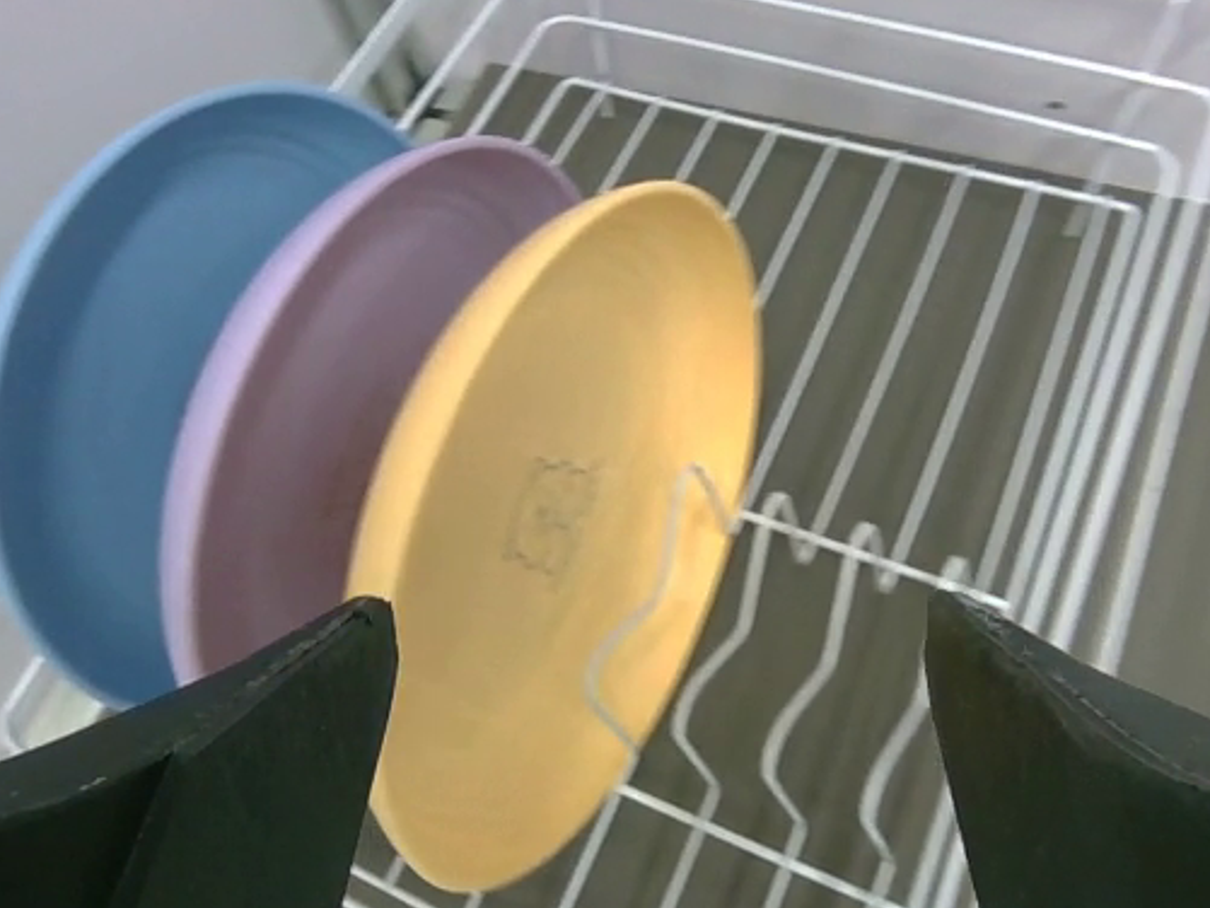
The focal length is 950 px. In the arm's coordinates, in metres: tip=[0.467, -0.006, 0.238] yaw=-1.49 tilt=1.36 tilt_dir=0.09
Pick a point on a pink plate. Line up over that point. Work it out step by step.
Pink plate: at (324, 344)
Going straight down, the gripper lands at: (705, 824)
Offset right in the picture ≈ -0.085 m
Offset up in the picture ≈ 0.089 m
Picture right, in the arm's axes = (cos(yaw), sin(yaw)) = (cos(-1.49), sin(-1.49)) = (0.081, -0.997)
Picture up, in the arm's axes = (-sin(yaw), cos(yaw)) = (0.997, 0.081)
Move = offset right · picture right + offset up · picture up = -0.085 · (0.081, -0.997) + 0.089 · (0.997, 0.081) = (0.082, 0.092) m
New position = tip + move = (0.467, -0.006) + (0.082, 0.092) = (0.549, 0.086) m
Distance to move = √(0.082² + 0.092²) = 0.123 m
Lined up already (within 0.02 m)? 0.123 ≥ 0.02, so no
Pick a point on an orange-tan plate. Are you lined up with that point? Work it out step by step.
Orange-tan plate: at (597, 368)
Going straight down, the gripper lands at: (705, 824)
Offset right in the picture ≈ -0.024 m
Offset up in the picture ≈ 0.105 m
Picture right, in the arm's axes = (cos(yaw), sin(yaw)) = (cos(-1.49), sin(-1.49)) = (0.081, -0.997)
Picture up, in the arm's axes = (-sin(yaw), cos(yaw)) = (0.997, 0.081)
Move = offset right · picture right + offset up · picture up = -0.024 · (0.081, -0.997) + 0.105 · (0.997, 0.081) = (0.103, 0.032) m
New position = tip + move = (0.467, -0.006) + (0.103, 0.032) = (0.570, 0.026) m
Distance to move = √(0.103² + 0.032²) = 0.108 m
Lined up (within 0.02 m)? 0.108 ≥ 0.02, so no
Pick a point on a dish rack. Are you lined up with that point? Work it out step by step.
Dish rack: at (972, 143)
Going straight down, the gripper lands at: (705, 824)
Offset right in the picture ≈ 0.131 m
Offset up in the picture ≈ 0.293 m
Picture right, in the arm's axes = (cos(yaw), sin(yaw)) = (cos(-1.49), sin(-1.49)) = (0.081, -0.997)
Picture up, in the arm's axes = (-sin(yaw), cos(yaw)) = (0.997, 0.081)
Move = offset right · picture right + offset up · picture up = 0.131 · (0.081, -0.997) + 0.293 · (0.997, 0.081) = (0.303, -0.107) m
New position = tip + move = (0.467, -0.006) + (0.303, -0.107) = (0.770, -0.113) m
Distance to move = √(0.303² + (-0.107)²) = 0.321 m
Lined up (within 0.02 m)? 0.321 ≥ 0.02, so no
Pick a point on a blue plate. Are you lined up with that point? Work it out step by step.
Blue plate: at (124, 283)
Going straight down, the gripper lands at: (705, 824)
Offset right in the picture ≈ -0.138 m
Offset up in the picture ≈ 0.105 m
Picture right, in the arm's axes = (cos(yaw), sin(yaw)) = (cos(-1.49), sin(-1.49)) = (0.081, -0.997)
Picture up, in the arm's axes = (-sin(yaw), cos(yaw)) = (0.997, 0.081)
Move = offset right · picture right + offset up · picture up = -0.138 · (0.081, -0.997) + 0.105 · (0.997, 0.081) = (0.094, 0.146) m
New position = tip + move = (0.467, -0.006) + (0.094, 0.146) = (0.561, 0.140) m
Distance to move = √(0.094² + 0.146²) = 0.174 m
Lined up (within 0.02 m)? 0.174 ≥ 0.02, so no
